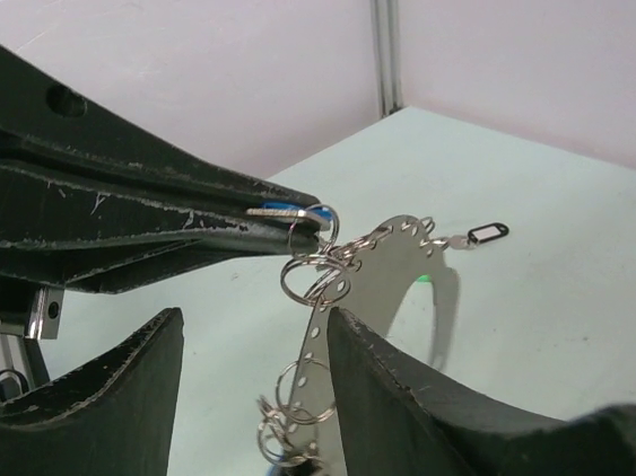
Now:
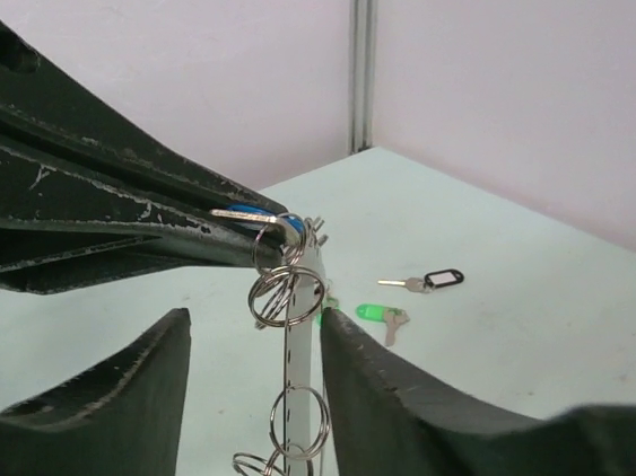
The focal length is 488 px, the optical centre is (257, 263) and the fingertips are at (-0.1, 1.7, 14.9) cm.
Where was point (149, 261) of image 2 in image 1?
[201, 256]
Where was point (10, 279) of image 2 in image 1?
[86, 283]
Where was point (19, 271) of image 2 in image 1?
[92, 277]
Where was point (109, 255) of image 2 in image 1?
[164, 256]
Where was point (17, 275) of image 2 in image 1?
[91, 280]
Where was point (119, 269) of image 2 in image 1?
[175, 265]
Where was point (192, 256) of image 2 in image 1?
[236, 249]
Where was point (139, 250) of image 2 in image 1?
[190, 249]
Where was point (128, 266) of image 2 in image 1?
[183, 263]
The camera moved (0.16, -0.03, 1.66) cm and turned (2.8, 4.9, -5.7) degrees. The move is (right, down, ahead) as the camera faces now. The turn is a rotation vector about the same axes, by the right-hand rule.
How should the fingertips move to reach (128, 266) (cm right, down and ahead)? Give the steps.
In image 1: (183, 263)
Lens distortion: too large to triangulate
Estimated depth ≈ 14.1 cm
Right of the camera = (x − centre x) × depth / focal length = (128 − 257) × 14.1 / 488 = -3.7 cm
Down from the camera = (y − centre y) × depth / focal length = (266 − 263) × 14.1 / 488 = 0.1 cm
From the fingertips = (right, down, depth) − fingertips = (-3.7, 0.1, 14.1) − (-0.1, 1.7, 14.9) = (-3.6, -1.6, -0.8) cm
Between the fingers? maybe
